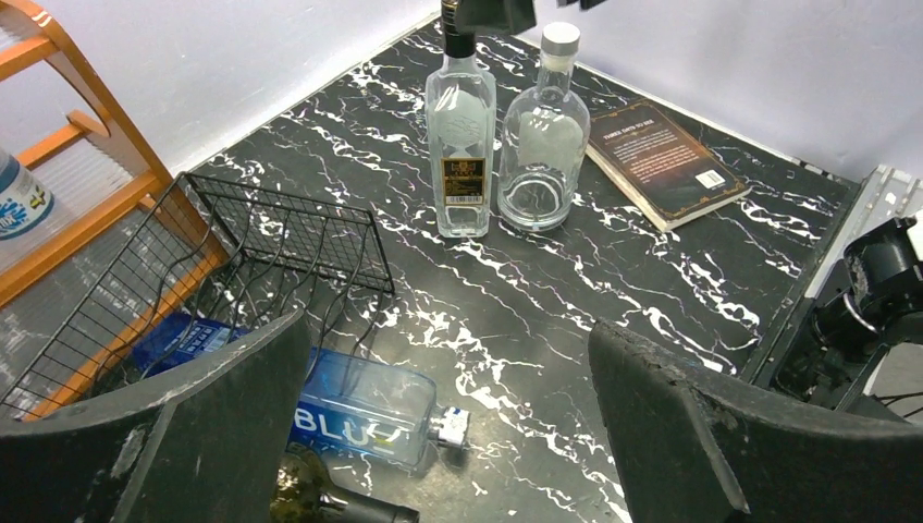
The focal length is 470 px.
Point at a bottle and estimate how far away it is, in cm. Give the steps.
Position in the image: (546, 122)
Edges: (505, 116), (588, 137)
Apparent span = sqrt((588 - 505)^2 + (137 - 116)^2) = 86 px
Real span ≈ 8.8 cm
Depth = focal length * real span / apparent span = 470 * 8.8 / 86 = 48.1 cm
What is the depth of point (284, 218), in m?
0.61
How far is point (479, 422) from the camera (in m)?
0.46
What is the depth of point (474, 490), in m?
0.42
